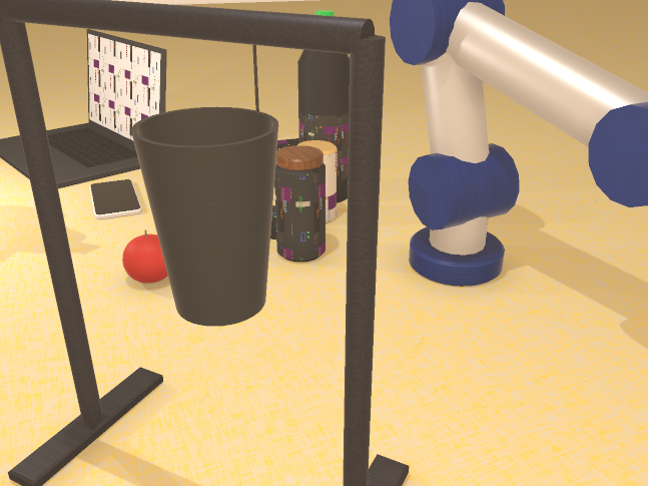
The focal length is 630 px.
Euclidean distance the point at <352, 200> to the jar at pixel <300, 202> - 19.5 inches
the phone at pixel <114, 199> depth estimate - 42.5 inches
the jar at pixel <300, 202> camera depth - 33.4 inches
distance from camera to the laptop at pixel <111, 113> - 54.9 inches
